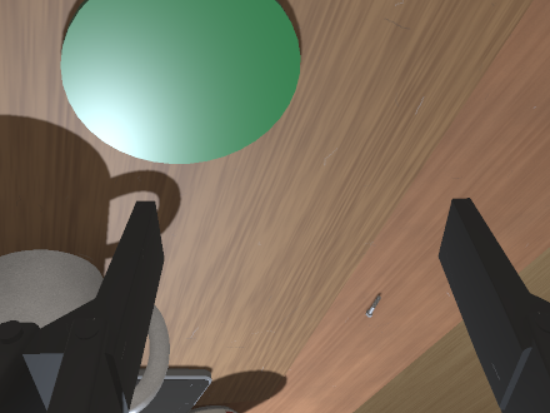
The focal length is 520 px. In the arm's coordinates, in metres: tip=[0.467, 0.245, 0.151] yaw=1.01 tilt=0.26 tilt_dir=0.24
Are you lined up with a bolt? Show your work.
Bolt: at (373, 307)
Spot straight below the gripper: (246, 51)
Offset right in the image ≈ 0.088 m
Offset up in the image ≈ -0.235 m
Image right, in the arm's axes = (cos(yaw), sin(yaw)) = (cos(1.01), sin(1.01)) = (0.532, 0.847)
Image up, in the arm's axes = (-sin(yaw), cos(yaw)) = (-0.847, 0.532)
Move = offset right · image right + offset up · image up = 0.088 · (0.532, 0.847) + (-0.235) · (-0.847, 0.532) = (0.246, -0.050) m
Goal = tip + move = (0.467, 0.245) + (0.246, -0.050) = (0.713, 0.195) m
Distance to move = √(0.246² + (-0.050)²) = 0.251 m
Lined up (within 0.02 m)? 0.251 ≥ 0.02, so no
